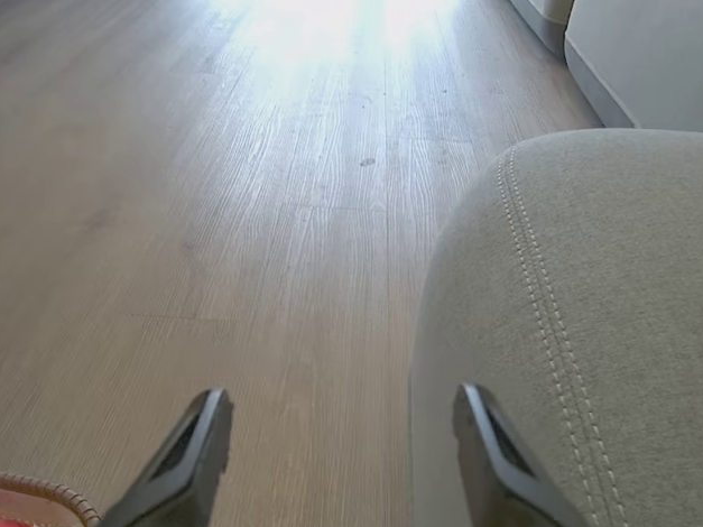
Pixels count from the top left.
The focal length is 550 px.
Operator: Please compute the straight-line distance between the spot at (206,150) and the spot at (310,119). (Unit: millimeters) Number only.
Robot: 240
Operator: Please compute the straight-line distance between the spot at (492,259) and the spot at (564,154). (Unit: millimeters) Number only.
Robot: 87
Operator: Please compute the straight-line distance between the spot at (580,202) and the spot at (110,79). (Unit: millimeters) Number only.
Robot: 1239
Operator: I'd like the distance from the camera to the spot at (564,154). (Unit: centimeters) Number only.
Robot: 35.8
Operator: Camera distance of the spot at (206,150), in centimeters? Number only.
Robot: 103.7
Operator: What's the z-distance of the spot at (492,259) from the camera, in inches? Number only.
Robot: 13.1
